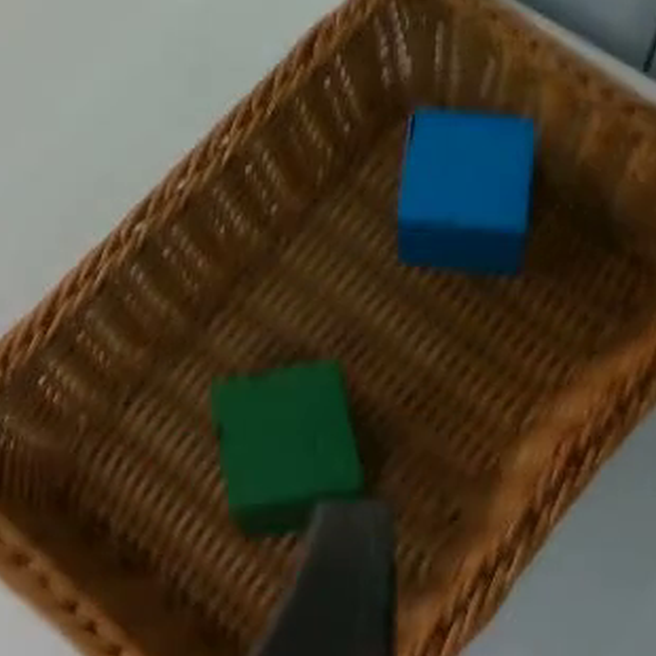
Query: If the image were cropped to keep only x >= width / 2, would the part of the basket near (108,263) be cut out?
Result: yes
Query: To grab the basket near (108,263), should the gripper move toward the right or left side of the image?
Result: left
